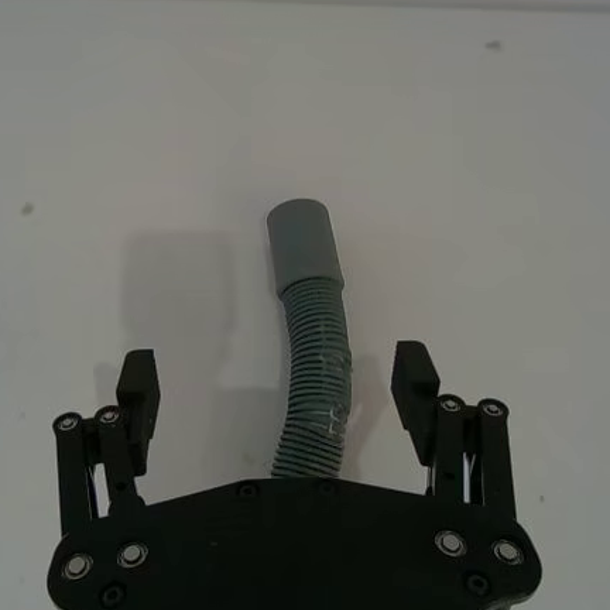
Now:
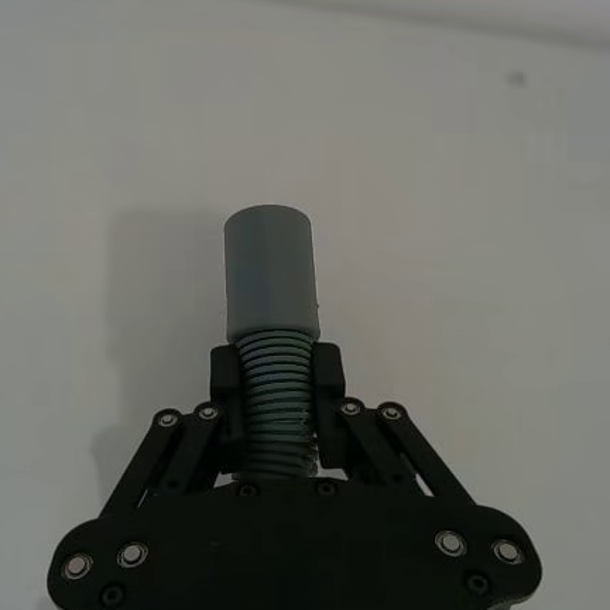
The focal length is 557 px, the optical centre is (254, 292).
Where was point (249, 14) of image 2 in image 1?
[262, 24]
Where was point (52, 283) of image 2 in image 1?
[138, 253]
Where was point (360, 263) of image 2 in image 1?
[376, 214]
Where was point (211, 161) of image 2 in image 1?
[247, 147]
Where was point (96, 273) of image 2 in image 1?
[171, 242]
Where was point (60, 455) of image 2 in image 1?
[165, 377]
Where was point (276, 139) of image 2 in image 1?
[297, 124]
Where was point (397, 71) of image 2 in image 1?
[389, 58]
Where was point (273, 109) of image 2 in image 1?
[292, 100]
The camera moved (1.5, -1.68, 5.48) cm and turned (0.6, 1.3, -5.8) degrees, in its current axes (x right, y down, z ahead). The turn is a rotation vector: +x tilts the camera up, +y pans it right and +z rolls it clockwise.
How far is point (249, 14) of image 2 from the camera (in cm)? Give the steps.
Same point in image 1: (262, 24)
Lens distortion: small
Without the rotation = (262, 24) rotated by (-0.6, -1.3, 5.8) degrees = (276, 33)
Disparity in x = 276 - 249 = 27 px
Pixels from centre = 276 - 254 = 22 px
Depth = (focal length · move right - pixels from centre · move ahead) / disparity = (557 · 1.5 - 22 · 5.48) / 27 = (835.5 - 120.56) / 27 = 714.94 / 27 = 26.5 cm
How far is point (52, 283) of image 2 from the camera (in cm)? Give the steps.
Same point in image 1: (138, 253)
Lens distortion: small
Without the rotation = (138, 253) rotated by (-0.6, -1.3, 5.8) degrees = (129, 246)
Disparity in x = 129 - 52 = 77 px
Pixels from centre = 129 - 254 = -125 px
Depth = (focal length · move right - pixels from centre · move ahead) / disparity = (557 · 1.5 - (-125) · 5.48) / 77 = (835.5 - (-685)) / 77 = 1520.5 / 77 = 19.7 cm
